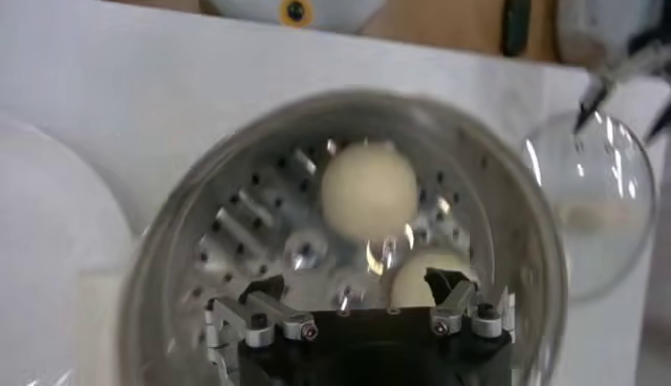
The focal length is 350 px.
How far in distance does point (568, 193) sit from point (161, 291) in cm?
51.2

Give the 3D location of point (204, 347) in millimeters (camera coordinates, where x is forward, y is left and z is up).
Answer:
(266, 103, -115)

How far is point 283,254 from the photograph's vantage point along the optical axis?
0.892ft

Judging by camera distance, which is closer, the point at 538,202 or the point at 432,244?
the point at 538,202

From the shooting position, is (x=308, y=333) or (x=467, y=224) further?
(x=467, y=224)

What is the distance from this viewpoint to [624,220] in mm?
489

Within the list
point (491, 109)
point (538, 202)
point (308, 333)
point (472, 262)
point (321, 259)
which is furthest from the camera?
point (491, 109)

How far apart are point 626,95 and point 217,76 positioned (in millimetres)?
575

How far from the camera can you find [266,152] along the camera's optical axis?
25.7 cm

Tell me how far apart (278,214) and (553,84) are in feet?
1.477

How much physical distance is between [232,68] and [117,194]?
0.611ft

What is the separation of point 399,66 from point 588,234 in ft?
1.194

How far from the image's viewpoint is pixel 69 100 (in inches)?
13.73

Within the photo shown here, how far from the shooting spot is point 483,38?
1.239 m

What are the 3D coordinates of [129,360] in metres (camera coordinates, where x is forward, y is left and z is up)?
(0.190, 0.116, -0.089)

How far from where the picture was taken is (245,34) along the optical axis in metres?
0.384

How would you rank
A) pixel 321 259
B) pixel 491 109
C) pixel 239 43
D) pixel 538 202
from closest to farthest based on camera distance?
pixel 538 202
pixel 321 259
pixel 239 43
pixel 491 109

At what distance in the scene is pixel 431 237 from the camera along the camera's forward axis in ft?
0.987

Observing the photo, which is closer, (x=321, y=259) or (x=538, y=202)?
(x=538, y=202)

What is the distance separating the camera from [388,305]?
298 millimetres

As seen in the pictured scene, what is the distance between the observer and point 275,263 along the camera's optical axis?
27.1 centimetres

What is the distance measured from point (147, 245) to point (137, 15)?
0.959ft

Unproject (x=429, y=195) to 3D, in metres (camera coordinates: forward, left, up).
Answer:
(0.294, -0.078, 0.003)
